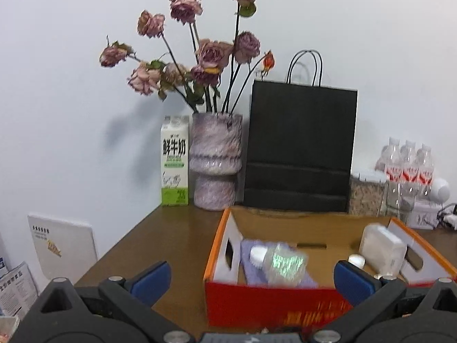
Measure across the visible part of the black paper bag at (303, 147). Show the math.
Real size ≈ 25.4 cm
Endpoints: (247, 143), (352, 152)
Apparent size = √((352 − 247)² + (152 − 143)²) = 105 px
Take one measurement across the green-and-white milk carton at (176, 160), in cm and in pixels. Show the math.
Real size ≈ 7.3 cm
Endpoints: (160, 160), (188, 160)
Apparent size = 188 − 160 = 28 px
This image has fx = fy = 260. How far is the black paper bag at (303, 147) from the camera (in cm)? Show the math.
Depth = focal length × real size ÷ apparent size = 260 × 25.4 ÷ 105 = 62.9 cm
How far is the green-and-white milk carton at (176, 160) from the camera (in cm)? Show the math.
Depth = focal length × real size ÷ apparent size = 260 × 7.3 ÷ 28 = 67.8 cm
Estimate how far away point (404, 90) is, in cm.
62.4
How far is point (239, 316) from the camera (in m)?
0.260
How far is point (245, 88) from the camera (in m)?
0.658
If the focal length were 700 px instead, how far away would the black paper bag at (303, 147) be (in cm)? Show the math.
Depth = focal length × real size ÷ apparent size = 700 × 25.4 ÷ 105 = 169.3 cm
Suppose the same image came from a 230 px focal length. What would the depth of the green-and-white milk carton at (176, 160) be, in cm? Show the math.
Depth = focal length × real size ÷ apparent size = 230 × 7.3 ÷ 28 = 60.0 cm
